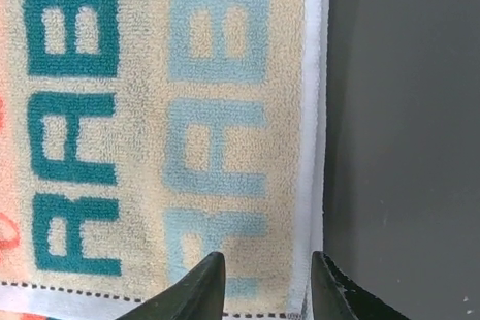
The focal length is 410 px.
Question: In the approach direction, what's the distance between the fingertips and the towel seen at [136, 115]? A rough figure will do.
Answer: Depth-wise, along the approach, the towel seen at [136, 115] lies in front of the fingers by 2 inches.

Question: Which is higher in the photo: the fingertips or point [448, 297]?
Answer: The fingertips are higher in the photo.

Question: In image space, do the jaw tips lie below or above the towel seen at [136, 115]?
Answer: The jaw tips appear below the towel seen at [136, 115] in the photo.

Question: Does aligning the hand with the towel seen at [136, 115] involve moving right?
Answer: no

